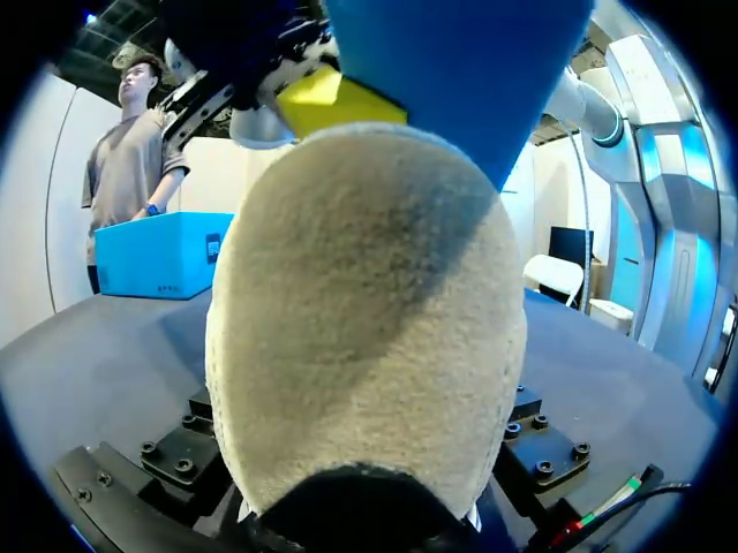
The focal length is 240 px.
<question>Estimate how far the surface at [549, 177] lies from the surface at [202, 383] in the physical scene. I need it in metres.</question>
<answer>Looks like 3.101 m.</answer>
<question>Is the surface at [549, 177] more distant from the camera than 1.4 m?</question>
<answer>Yep</answer>
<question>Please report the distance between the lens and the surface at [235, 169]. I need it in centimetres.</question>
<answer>About 216.1 cm.</answer>
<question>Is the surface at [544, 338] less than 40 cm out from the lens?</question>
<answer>Yep</answer>
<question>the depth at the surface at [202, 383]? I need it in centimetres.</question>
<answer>The depth is 14.1 cm.</answer>
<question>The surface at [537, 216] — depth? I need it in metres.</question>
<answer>2.047 m, roughly.</answer>
